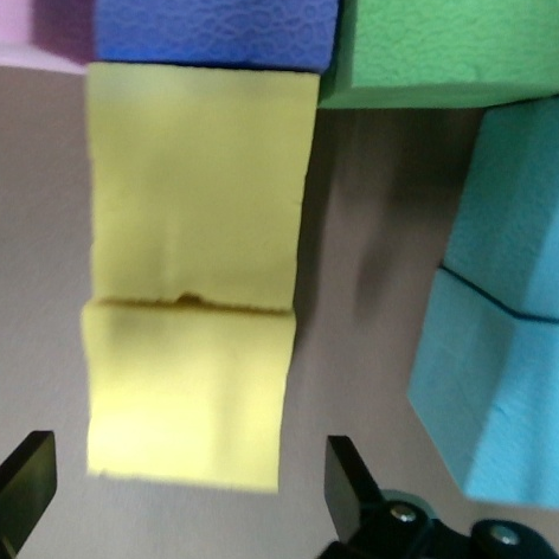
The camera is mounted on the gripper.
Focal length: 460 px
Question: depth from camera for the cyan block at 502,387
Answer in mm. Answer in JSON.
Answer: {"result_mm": 131}

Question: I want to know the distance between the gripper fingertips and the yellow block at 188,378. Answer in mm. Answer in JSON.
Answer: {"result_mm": 44}

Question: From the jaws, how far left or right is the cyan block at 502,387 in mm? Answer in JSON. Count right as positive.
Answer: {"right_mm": 92}

